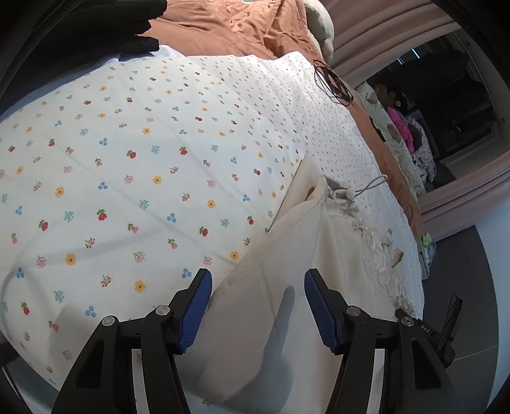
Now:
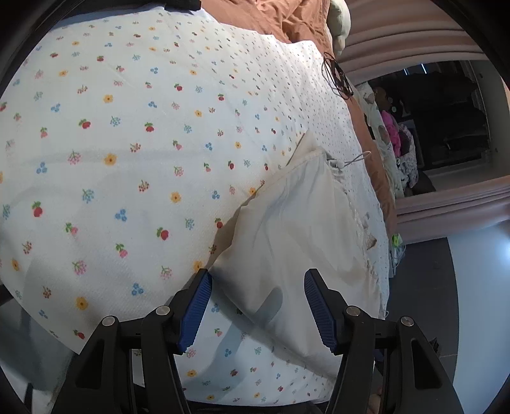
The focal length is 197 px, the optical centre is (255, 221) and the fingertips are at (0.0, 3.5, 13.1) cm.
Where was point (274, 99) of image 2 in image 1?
[258, 130]
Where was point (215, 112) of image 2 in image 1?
[178, 172]
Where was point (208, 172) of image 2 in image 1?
[175, 248]
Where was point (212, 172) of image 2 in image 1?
[179, 247]
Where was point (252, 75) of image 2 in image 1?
[228, 109]
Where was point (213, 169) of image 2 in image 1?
[180, 244]
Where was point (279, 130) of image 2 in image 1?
[264, 169]
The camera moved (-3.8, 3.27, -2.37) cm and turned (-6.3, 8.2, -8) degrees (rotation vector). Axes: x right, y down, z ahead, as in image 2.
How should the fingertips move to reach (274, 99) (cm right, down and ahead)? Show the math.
In image 1: (258, 130)
Lens distortion: noticeable, but triangulation still works here
Without the rotation = (258, 130) rotated by (6.3, -8.2, 8) degrees = (244, 101)
Parallax in x = 244 − 274 = -30 px
Pixels from centre = 244 − 255 = -11 px
Depth = (focal length × move right − pixels from centre × move ahead) ÷ parallax = (197 × (-3.8) − (-11) × (-2.37)) ÷ (-30) = (-748.6 − 26.07) ÷ (-30) = -774.67 ÷ (-30) = 25.8 cm
Right of the camera ≈ 2.9 cm
Down from the camera ≈ -18.7 cm
From the fingertips = (right, down, depth) − fingertips = (2.9, -18.7, 25.8) − (0.0, 3.5, 13.1) = (2.9, -22.2, 12.7) cm
Would closing now pinch that exact spot? no
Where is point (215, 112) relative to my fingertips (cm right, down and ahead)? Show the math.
In image 1: (178, 172)
Lens distortion: noticeable, but triangulation still works here
Without the rotation = (178, 172) rotated by (6.3, -8.2, 8) degrees = (150, 130)
Parallax in x = 150 − 215 = -65 px
Pixels from centre = 150 − 255 = -105 px
Depth = (focal length × move right − pixels from centre × move ahead) ÷ parallax = (197 × (-3.8) − (-105) × (-2.37)) ÷ (-65) = (-748.6 − 248.85) ÷ (-65) = -997.45 ÷ (-65) = 15.3 cm
Right of the camera ≈ -3.6 cm
Down from the camera ≈ -9.7 cm
From the fingertips = (right, down, depth) − fingertips = (-3.6, -9.7, 15.3) − (0.0, 3.5, 13.1) = (-3.6, -13.2, 2.2) cm
Would closing now pinch that exact spot? no
